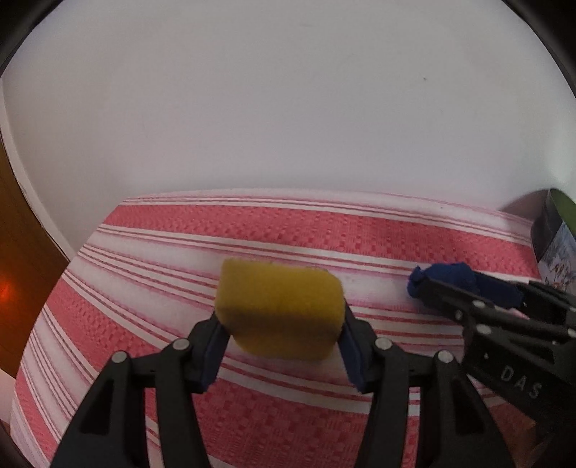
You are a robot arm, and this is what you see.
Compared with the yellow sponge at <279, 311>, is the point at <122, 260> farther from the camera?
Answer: Yes.
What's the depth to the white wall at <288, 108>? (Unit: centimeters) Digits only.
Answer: 19.5
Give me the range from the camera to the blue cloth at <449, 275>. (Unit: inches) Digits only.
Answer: 4.7
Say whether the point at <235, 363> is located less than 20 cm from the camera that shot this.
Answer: Yes.
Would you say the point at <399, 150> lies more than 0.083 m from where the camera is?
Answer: Yes.
